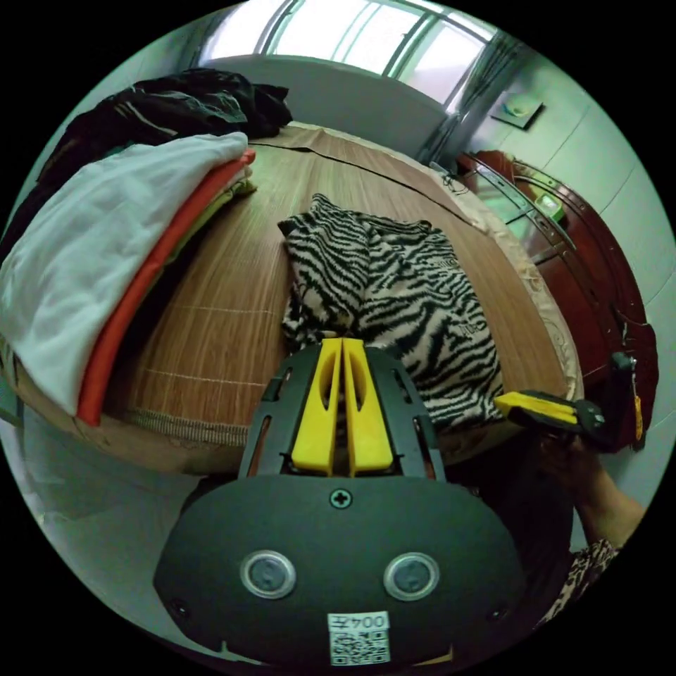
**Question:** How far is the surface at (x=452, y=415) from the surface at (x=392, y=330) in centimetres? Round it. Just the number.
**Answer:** 14

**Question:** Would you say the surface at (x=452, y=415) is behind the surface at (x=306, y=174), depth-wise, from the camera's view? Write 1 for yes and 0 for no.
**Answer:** 0

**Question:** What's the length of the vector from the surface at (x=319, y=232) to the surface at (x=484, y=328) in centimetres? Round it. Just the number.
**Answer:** 35

